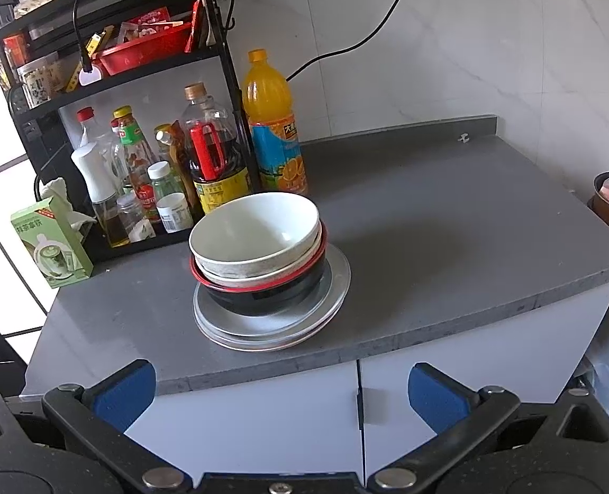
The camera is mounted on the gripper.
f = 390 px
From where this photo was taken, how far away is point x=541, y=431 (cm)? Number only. 6.3
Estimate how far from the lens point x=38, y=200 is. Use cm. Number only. 58.2
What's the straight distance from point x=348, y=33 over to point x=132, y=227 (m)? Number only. 0.568
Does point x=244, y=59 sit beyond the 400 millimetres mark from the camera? Yep.
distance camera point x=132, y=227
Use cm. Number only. 66.8
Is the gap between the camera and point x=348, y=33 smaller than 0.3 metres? Nope.
